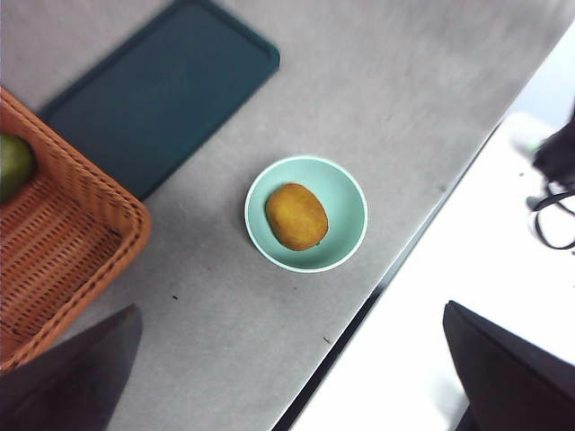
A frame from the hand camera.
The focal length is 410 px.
Measured horizontally, which side edge of the photo is a longer distance from the green fruit near 16,157: left or right?
Right
Viewed in portrait after an anticlockwise quarter-turn, does the wicker basket near 73,228 lie toward the top or bottom?
Bottom
To wedge a folded napkin into the gap between the brownish-orange fruit near 294,211 and the green fruit near 16,157, which side of the green fruit near 16,157 should it go against, from the camera's view: left or right?
Right
